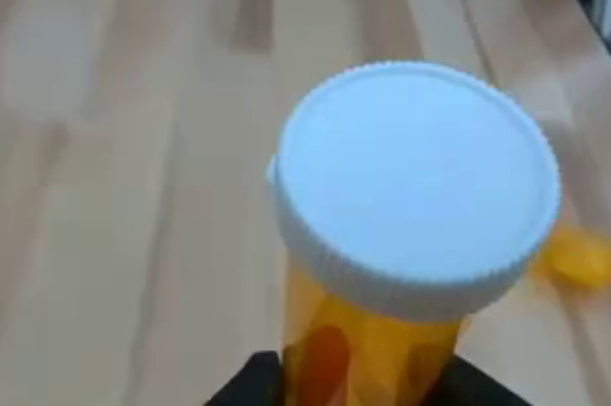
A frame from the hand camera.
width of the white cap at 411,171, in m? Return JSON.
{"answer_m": 0.024}
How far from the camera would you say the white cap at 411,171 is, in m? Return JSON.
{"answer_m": 0.059}
